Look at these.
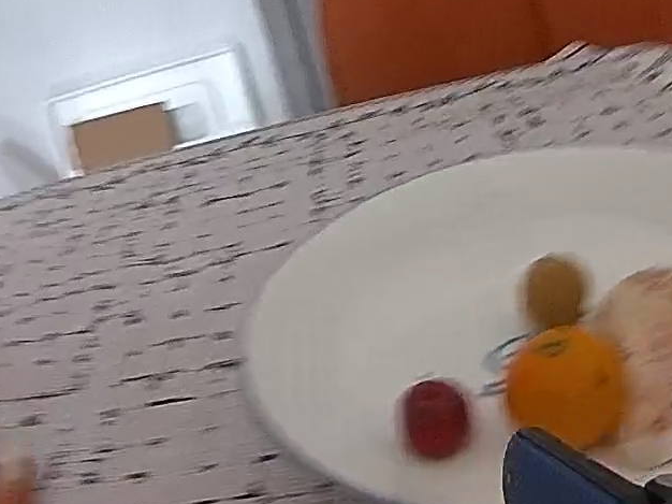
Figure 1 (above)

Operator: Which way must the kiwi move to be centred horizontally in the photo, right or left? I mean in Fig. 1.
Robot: left
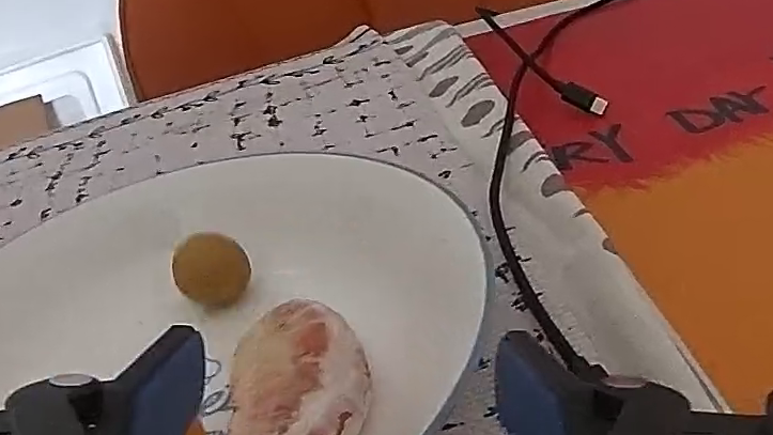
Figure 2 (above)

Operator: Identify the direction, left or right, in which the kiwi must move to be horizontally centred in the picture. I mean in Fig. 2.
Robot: right
